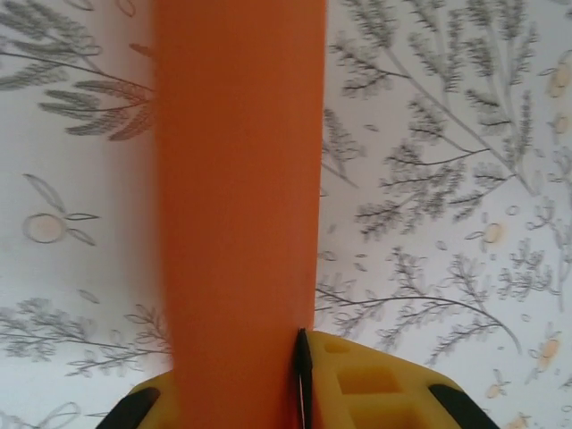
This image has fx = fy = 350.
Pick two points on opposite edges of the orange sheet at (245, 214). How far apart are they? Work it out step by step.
Real size ≈ 4.8 cm
Opposite edges: (160, 214), (317, 214)
Size in the image = 317 − 160 = 157 px
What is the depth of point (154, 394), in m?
0.061
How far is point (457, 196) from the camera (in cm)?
13.5
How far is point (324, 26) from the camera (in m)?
0.100
